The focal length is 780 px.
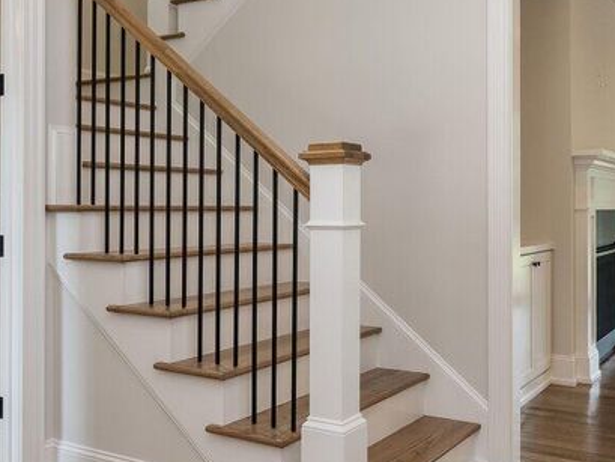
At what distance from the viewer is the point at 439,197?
133 inches

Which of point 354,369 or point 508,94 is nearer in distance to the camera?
point 354,369

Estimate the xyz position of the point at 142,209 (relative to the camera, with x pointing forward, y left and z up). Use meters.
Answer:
(3.16, 0.67, 0.09)

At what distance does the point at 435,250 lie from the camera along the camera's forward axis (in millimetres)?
3403

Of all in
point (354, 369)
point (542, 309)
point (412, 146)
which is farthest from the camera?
point (542, 309)

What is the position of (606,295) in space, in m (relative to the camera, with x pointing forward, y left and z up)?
(5.65, -2.11, -0.45)

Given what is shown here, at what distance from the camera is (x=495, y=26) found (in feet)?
10.4

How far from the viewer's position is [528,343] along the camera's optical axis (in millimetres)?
4348

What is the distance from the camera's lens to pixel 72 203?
119 inches

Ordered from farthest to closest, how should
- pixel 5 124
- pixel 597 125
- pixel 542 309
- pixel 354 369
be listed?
pixel 597 125
pixel 542 309
pixel 5 124
pixel 354 369

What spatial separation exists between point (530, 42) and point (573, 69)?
0.31m

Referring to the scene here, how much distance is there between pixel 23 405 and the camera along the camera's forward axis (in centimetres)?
290

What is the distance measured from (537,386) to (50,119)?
303 cm

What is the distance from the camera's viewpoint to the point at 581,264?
4765 mm

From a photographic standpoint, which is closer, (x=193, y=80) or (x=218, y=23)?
(x=193, y=80)

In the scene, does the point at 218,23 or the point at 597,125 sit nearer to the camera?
the point at 218,23

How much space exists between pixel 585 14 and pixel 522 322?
2.20 m

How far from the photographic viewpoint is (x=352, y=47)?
141 inches

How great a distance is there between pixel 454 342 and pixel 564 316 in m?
1.66

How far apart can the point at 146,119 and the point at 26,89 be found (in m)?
1.23

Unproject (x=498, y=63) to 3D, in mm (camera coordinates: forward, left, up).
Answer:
(3170, -776, 681)

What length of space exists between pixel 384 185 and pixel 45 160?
57.5 inches

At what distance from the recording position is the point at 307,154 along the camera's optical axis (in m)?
2.34
